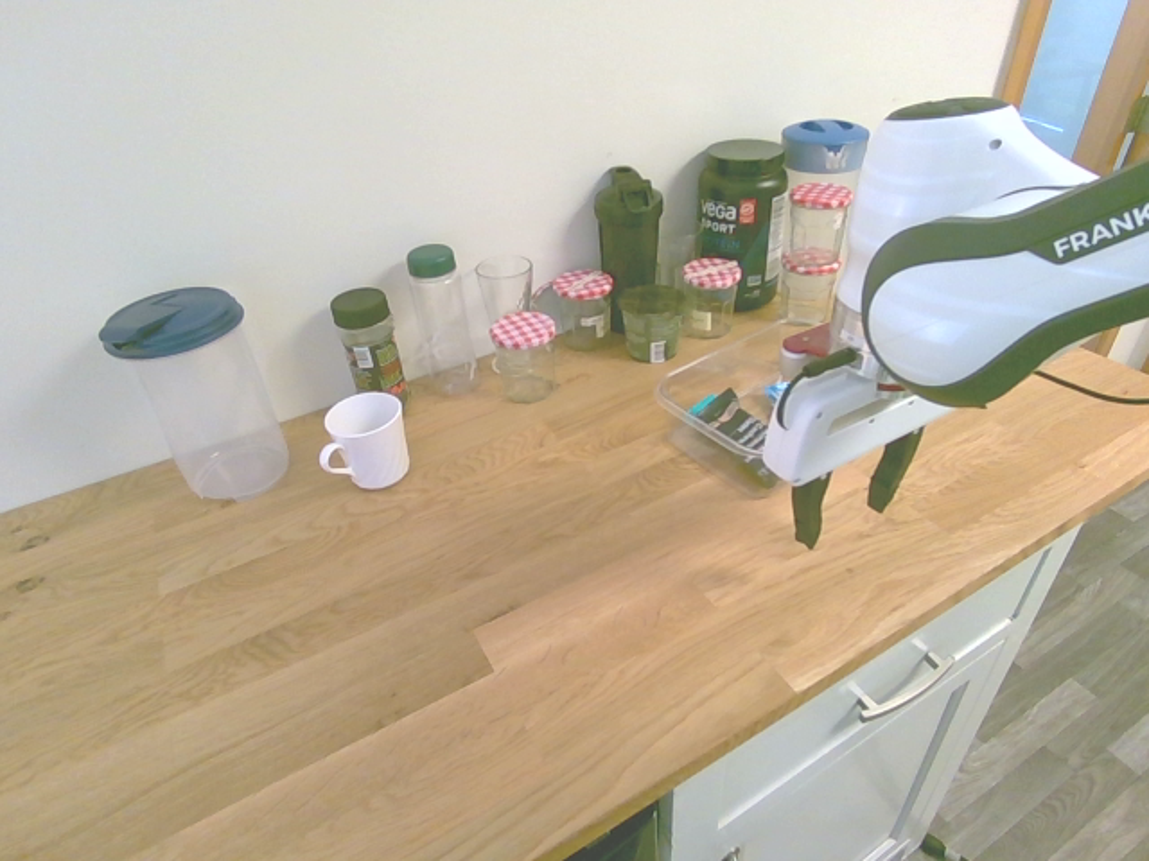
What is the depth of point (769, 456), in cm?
53.3
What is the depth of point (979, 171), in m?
0.41
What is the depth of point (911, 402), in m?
0.55
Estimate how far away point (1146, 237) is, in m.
0.29
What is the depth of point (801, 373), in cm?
49.1
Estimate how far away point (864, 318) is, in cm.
48.6
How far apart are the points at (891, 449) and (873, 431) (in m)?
0.08
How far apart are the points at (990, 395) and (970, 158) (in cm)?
15.0
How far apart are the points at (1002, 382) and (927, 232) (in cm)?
8.4
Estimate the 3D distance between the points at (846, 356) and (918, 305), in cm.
14.9
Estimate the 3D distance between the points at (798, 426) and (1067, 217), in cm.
22.3
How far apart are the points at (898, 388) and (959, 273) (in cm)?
18.7
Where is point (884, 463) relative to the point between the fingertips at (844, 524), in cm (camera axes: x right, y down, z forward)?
3.1, -5.5, -1.1
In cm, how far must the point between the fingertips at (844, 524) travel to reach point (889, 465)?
6.5
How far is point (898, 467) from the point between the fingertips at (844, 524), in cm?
6.9
